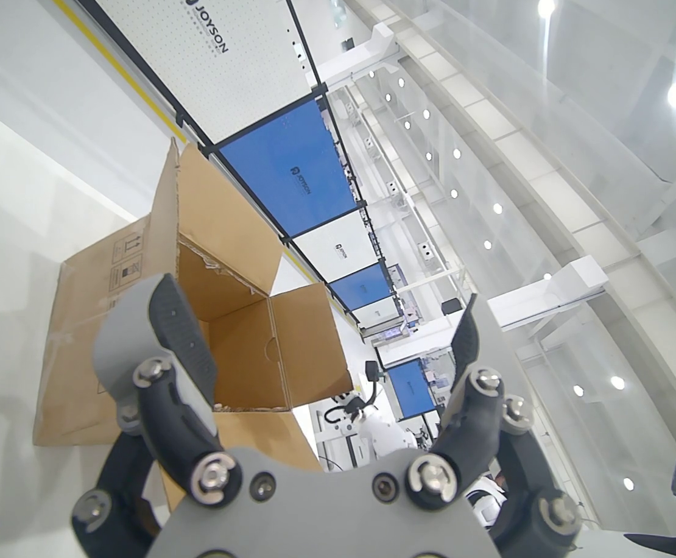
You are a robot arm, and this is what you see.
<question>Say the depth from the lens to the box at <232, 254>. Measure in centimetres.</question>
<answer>~47.8 cm</answer>
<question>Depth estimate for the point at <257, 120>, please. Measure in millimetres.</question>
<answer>~2339 mm</answer>
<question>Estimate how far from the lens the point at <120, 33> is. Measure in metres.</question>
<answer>~1.646 m</answer>
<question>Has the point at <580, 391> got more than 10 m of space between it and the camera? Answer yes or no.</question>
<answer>No</answer>
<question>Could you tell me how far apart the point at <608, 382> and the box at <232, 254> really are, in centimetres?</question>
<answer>~679.9 cm</answer>
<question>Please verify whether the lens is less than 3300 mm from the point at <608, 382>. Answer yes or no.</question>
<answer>No</answer>
